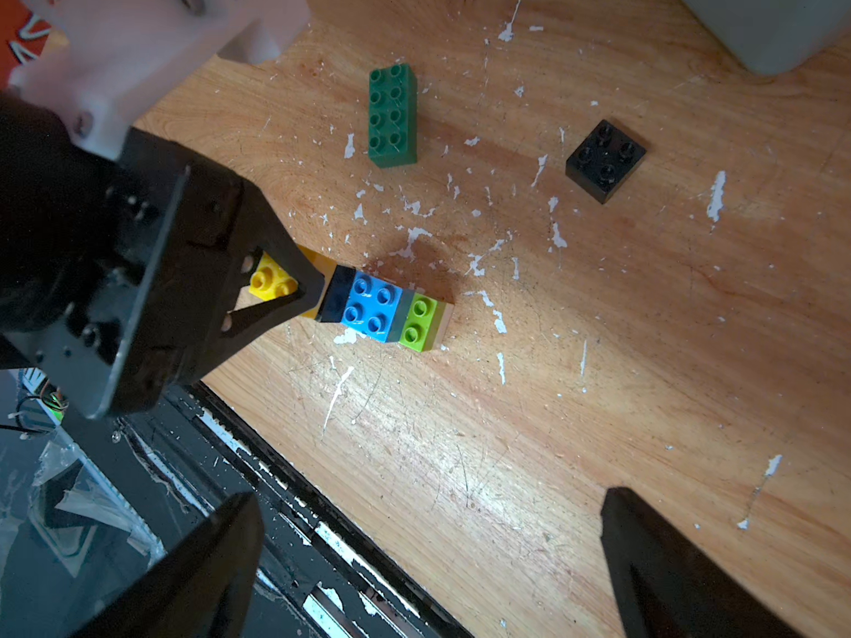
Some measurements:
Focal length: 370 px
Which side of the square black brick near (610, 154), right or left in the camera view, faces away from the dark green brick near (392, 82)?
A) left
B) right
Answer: B) right
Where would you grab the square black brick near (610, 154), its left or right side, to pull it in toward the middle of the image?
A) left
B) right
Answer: A) left
